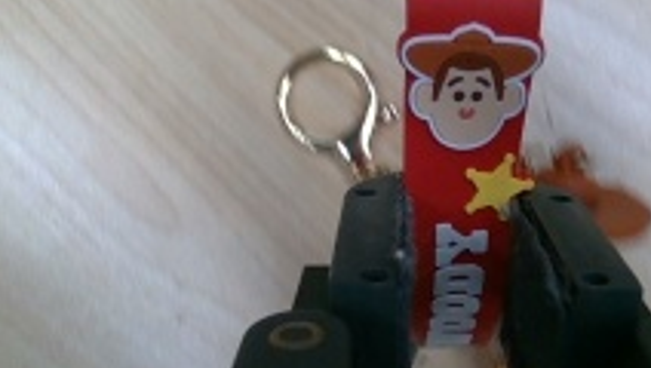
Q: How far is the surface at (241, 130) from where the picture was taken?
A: approximately 16 cm
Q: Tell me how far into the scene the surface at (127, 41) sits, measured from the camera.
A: approximately 16 cm
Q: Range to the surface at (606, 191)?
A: approximately 16 cm
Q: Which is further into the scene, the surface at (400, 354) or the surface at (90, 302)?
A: the surface at (90, 302)
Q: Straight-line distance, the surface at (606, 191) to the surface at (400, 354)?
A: approximately 10 cm
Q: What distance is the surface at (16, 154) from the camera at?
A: approximately 16 cm
